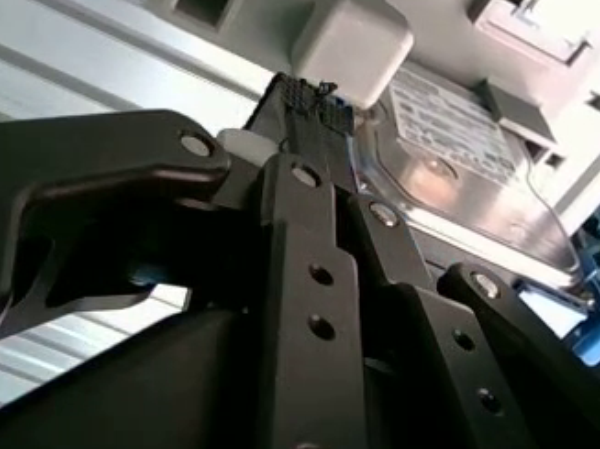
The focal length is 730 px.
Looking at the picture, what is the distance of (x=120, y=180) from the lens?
0.099 metres

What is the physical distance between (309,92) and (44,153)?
0.085 m

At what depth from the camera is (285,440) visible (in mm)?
67

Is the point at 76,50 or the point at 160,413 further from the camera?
the point at 76,50

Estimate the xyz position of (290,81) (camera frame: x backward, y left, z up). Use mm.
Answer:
(-166, 2, 33)

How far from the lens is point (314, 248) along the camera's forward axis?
0.100 meters

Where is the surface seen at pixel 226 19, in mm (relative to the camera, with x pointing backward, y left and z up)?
(-312, 32, 90)

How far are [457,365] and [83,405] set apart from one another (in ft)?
0.149

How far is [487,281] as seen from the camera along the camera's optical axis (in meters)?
0.124

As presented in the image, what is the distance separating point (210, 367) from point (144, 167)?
0.113 ft

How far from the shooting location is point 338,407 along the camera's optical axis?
2.96 inches

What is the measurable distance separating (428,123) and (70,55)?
0.191 metres

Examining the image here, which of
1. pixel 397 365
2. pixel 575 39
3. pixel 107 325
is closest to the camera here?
pixel 397 365

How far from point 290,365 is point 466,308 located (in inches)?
1.53

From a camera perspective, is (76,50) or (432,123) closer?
(432,123)

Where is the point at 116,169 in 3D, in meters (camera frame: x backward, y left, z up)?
(-0.099, 0.025, 0.008)

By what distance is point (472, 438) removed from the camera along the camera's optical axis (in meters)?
0.080

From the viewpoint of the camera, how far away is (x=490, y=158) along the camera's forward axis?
30.8cm

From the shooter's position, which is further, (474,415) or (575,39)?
(575,39)

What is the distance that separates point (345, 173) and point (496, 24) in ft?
0.768

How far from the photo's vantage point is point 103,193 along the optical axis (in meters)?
0.097

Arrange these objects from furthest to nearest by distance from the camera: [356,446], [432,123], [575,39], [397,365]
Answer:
[575,39] → [432,123] → [397,365] → [356,446]

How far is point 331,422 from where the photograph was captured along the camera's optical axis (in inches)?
2.86
